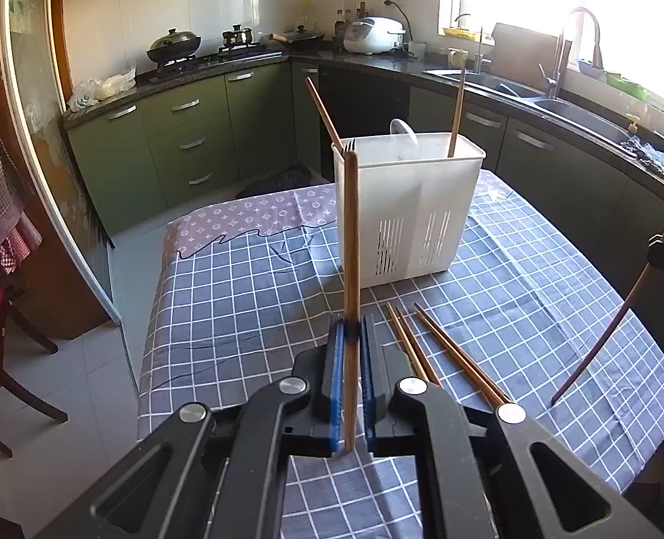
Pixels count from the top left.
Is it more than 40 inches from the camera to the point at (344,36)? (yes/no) Yes.
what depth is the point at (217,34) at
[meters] 1.559 meters.
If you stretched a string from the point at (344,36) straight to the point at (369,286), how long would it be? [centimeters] 161.7 centimeters.
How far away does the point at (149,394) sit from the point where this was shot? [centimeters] 26.9 centimeters.
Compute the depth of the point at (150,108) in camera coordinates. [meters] 1.232 meters.
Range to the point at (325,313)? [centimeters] 34.2 centimeters.
